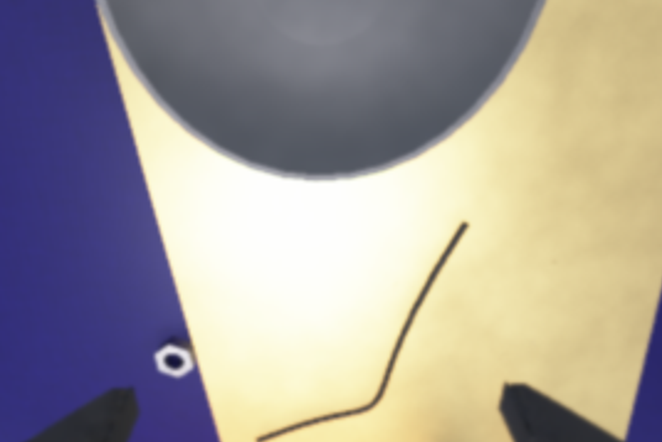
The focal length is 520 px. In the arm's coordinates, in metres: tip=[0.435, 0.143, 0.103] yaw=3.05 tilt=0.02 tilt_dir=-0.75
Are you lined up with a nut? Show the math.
Nut: at (171, 361)
Where the gripper would land: (321, 178)
Gap right in the picture: about -0.090 m
Gap up in the picture: about -0.110 m
Picture right, in the arm's axes = (cos(yaw), sin(yaw)) = (cos(3.05), sin(3.05)) = (-0.996, 0.091)
Picture up, in the arm's axes = (-sin(yaw), cos(yaw)) = (-0.091, -0.996)
Move = gap right * picture right + gap up * picture up = -0.090 * (-0.996, 0.091) + (-0.110) * (-0.091, -0.996) = (0.100, 0.101) m
Target = tip + move = (0.435, 0.143) + (0.100, 0.101) = (0.535, 0.244) m
Distance to move = sqrt(0.100^2 + 0.101^2) = 0.142 m
Lined up (within 0.02 m)? 0.142 >= 0.02, so no
